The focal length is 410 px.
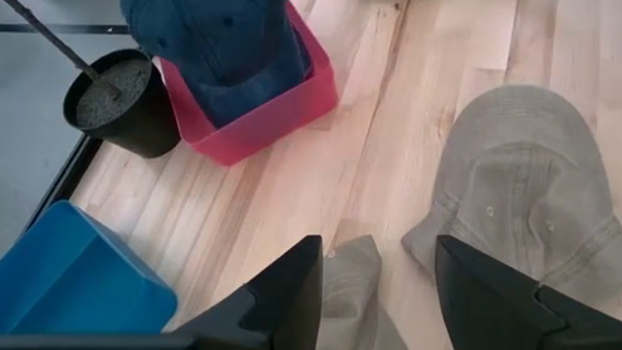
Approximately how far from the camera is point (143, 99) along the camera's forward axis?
18.95 inches

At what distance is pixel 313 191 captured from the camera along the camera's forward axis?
1.487 ft

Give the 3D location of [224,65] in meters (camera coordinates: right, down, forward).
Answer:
(-0.091, -0.116, 0.443)

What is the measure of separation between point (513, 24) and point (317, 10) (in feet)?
0.887

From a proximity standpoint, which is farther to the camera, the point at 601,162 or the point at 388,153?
the point at 388,153

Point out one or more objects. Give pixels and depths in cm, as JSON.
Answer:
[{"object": "mid-table tan hat", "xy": [351, 314], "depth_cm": 31.5}, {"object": "bin", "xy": [258, 131], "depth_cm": 47.8}]

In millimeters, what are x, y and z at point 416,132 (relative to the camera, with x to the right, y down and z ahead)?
(118, -47, 446)

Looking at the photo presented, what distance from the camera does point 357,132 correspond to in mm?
472

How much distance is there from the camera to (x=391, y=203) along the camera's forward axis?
41.5 cm

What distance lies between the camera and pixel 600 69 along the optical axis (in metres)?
0.409

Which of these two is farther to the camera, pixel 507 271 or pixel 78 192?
pixel 78 192

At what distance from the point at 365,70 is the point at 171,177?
28.1cm

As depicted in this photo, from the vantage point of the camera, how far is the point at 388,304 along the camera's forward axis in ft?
1.208

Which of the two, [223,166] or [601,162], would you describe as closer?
[601,162]

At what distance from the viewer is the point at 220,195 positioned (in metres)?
0.493

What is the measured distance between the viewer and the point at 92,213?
0.548 metres

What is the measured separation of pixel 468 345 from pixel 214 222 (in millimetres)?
420

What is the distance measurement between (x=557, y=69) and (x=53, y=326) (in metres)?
0.634
